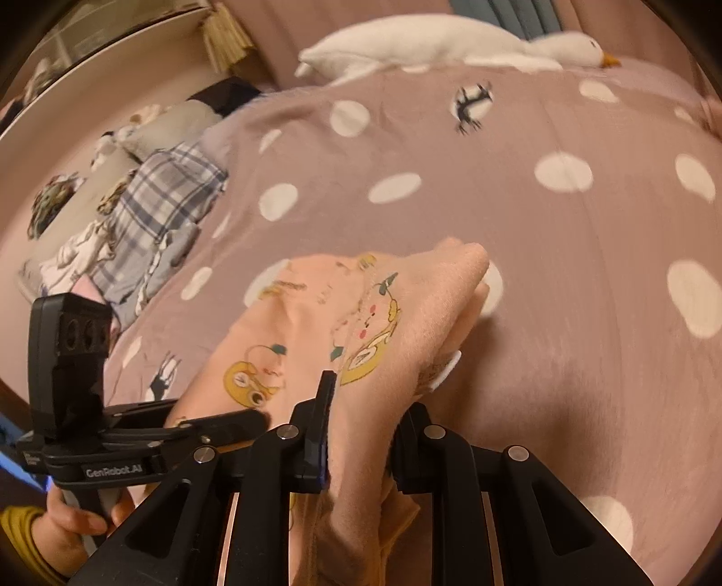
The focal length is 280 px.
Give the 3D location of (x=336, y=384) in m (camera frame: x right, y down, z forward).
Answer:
(-0.009, 0.027, 0.099)

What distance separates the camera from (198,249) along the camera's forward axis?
50.9 centimetres

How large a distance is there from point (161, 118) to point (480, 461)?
4.685ft

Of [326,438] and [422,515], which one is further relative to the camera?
[422,515]

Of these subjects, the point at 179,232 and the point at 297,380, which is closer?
the point at 297,380

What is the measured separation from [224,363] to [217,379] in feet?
0.039

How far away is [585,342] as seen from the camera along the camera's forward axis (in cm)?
11.2

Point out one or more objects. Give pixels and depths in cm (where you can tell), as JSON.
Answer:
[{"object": "white goose plush", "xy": [451, 45]}, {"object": "bedspread", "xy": [564, 271], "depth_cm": 14.3}]

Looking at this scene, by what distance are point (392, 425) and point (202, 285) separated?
39.8cm

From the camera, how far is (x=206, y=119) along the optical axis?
0.823 m

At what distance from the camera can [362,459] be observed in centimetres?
6.9

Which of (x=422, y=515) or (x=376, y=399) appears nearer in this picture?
(x=376, y=399)

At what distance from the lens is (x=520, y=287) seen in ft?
0.500

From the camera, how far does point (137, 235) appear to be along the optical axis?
559 millimetres

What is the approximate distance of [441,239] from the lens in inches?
8.72

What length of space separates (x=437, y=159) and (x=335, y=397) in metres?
0.318

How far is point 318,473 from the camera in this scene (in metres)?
0.066

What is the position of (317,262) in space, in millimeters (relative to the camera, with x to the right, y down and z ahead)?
(-33, -38, 212)
